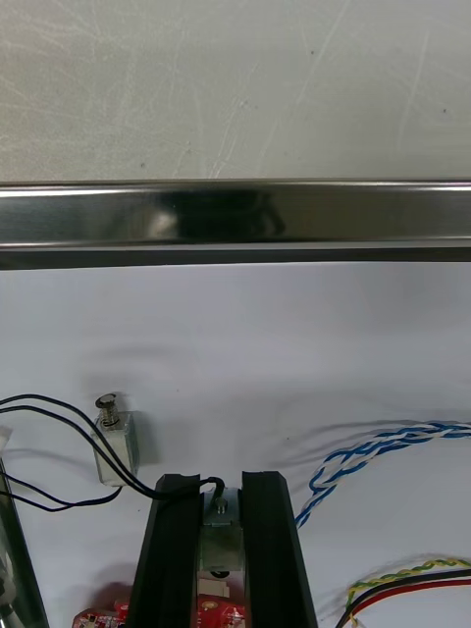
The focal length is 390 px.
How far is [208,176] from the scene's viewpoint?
0.326ft

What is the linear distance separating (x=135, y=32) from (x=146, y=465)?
0.125 m

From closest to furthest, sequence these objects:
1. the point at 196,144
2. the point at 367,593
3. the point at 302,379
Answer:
1. the point at 196,144
2. the point at 302,379
3. the point at 367,593

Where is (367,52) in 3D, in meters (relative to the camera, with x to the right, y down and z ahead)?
(0.034, -0.060, 0.091)

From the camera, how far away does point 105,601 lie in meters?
0.157

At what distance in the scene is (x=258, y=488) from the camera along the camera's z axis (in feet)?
0.321

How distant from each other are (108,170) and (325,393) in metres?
0.092

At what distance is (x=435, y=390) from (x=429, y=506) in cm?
5.5

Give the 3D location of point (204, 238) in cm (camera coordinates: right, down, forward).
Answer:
(-0.4, -1.3, 7.5)

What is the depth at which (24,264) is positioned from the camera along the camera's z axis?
0.102 meters

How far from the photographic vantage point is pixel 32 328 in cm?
10.9

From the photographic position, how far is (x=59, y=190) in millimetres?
71

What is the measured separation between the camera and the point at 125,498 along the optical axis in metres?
0.136

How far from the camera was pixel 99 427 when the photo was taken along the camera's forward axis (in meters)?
0.117

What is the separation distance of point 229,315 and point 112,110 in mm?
61

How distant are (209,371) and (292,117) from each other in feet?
0.243

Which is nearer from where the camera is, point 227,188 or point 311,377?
point 227,188

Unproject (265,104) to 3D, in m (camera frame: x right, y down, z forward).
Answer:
(0.010, -0.049, 0.094)

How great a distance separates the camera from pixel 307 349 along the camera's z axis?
117mm

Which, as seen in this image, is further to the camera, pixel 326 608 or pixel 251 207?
pixel 326 608

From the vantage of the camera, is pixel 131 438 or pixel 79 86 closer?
pixel 79 86

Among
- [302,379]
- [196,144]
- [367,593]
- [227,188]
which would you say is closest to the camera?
[227,188]

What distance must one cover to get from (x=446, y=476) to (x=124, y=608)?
0.418 feet
